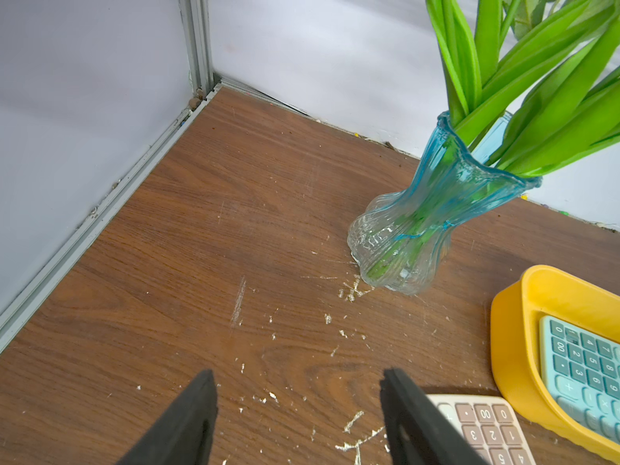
> Given the yellow storage box at pixel 549,292 and the vase, which one is closer to the end-effector's fingertips?
the vase
> Vertical direction only, in the image: which way is the vase from the calculator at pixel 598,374, up or down?
up
> To reach the vase, does the calculator need to go left or right, judging by the image?
left
